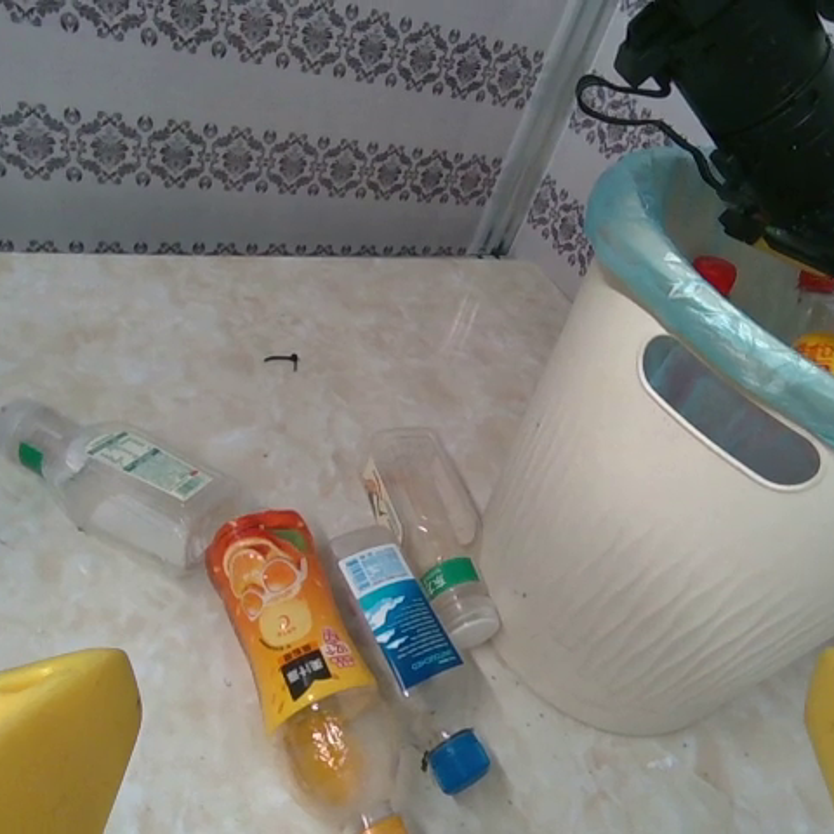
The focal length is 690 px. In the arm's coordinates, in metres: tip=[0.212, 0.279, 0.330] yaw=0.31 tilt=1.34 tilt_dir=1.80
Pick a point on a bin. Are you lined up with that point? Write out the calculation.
Bin: at (680, 556)
Going straight down, the gripper lands: below the image
Gap right in the image ≈ 0.154 m
Gap up in the image ≈ 0.164 m
Image right, in the arm's axes = (cos(yaw), sin(yaw)) = (cos(0.31), sin(0.31)) = (0.952, 0.305)
Image up, in the arm's axes = (-sin(yaw), cos(yaw)) = (-0.305, 0.952)
Move = gap right × image right + gap up × image up = 0.154 × (0.952, 0.305) + 0.164 × (-0.305, 0.952) = (0.097, 0.203) m
Goal = tip + move = (0.212, 0.279) + (0.097, 0.203) = (0.309, 0.482) m
Length of the move = √(0.097² + 0.203²) = 0.225 m
Lined up (within 0.02 m)? 0.225 ≥ 0.02, so no
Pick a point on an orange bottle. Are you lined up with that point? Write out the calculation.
Orange bottle: at (277, 642)
Going straight down, the gripper lands: below the image
Gap right in the image ≈ -0.019 m
Gap up in the image ≈ 0.156 m
Image right, in the arm's axes = (cos(yaw), sin(yaw)) = (cos(0.31), sin(0.31)) = (0.952, 0.305)
Image up, in the arm's axes = (-sin(yaw), cos(yaw)) = (-0.305, 0.952)
Move = gap right × image right + gap up × image up = -0.019 × (0.952, 0.305) + 0.156 × (-0.305, 0.952) = (-0.066, 0.143) m
Goal = tip + move = (0.212, 0.279) + (-0.066, 0.143) = (0.146, 0.422) m
Length of the move = √((-0.066)² + 0.143²) = 0.157 m
Lined up (within 0.02 m)? 0.157 ≥ 0.02, so no
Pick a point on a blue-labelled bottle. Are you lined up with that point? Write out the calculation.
Blue-labelled bottle: at (402, 626)
Going straight down, the gripper lands: below the image
Gap right in the image ≈ 0.048 m
Gap up in the image ≈ 0.179 m
Image right, in the arm's axes = (cos(yaw), sin(yaw)) = (cos(0.31), sin(0.31)) = (0.952, 0.305)
Image up, in the arm's axes = (-sin(yaw), cos(yaw)) = (-0.305, 0.952)
Move = gap right × image right + gap up × image up = 0.048 × (0.952, 0.305) + 0.179 × (-0.305, 0.952) = (-0.009, 0.185) m
Goal = tip + move = (0.212, 0.279) + (-0.009, 0.185) = (0.203, 0.464) m
Length of the move = √((-0.009)² + 0.185²) = 0.185 m
Lined up (within 0.02 m)? 0.185 ≥ 0.02, so no
